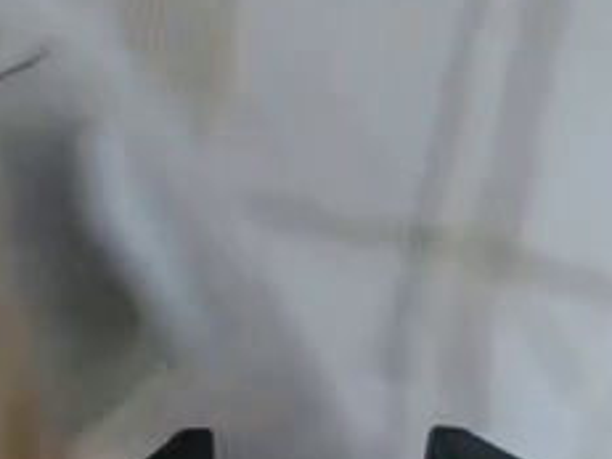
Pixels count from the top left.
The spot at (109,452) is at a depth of 6 inches.
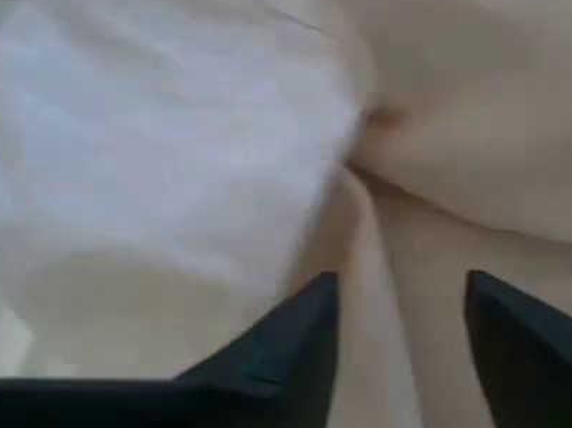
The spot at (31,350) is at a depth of 10 inches.
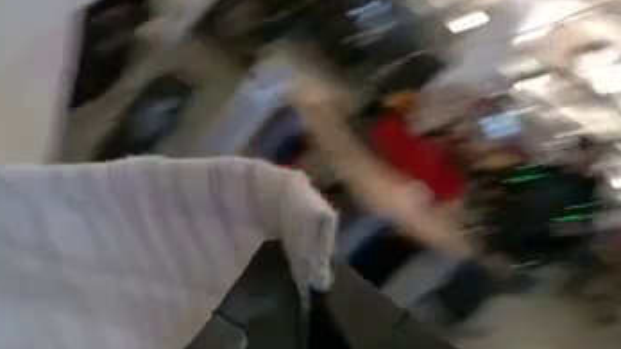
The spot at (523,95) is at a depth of 177 inches.
